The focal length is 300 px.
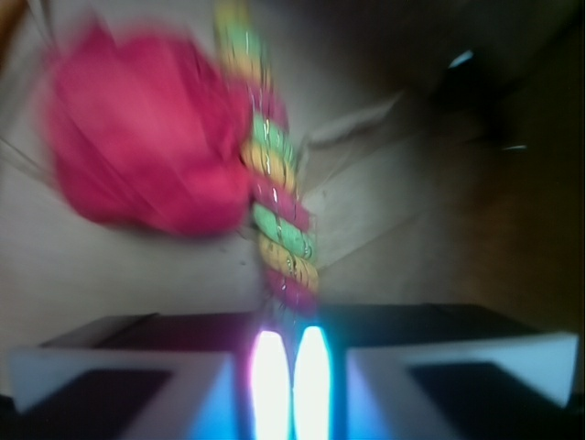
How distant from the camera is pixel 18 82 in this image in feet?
0.30

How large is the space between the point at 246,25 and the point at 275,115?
3.4 centimetres

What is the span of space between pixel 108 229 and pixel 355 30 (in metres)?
0.12

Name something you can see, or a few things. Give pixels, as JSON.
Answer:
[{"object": "multicolored rope", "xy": [276, 221]}]

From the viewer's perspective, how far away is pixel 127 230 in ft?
0.33

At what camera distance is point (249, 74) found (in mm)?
103

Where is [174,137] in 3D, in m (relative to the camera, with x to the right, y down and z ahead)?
(-0.024, -0.020, 0.069)

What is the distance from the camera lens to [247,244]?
10.9 centimetres

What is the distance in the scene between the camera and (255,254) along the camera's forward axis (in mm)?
110

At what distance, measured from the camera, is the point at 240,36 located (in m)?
0.10

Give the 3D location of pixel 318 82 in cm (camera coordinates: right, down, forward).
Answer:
(1.5, -5.2, 11.0)

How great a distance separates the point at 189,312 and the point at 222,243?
2.7cm

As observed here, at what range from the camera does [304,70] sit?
0.356 ft

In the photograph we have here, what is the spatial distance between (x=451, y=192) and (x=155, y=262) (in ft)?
0.37

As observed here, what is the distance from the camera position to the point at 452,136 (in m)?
0.11
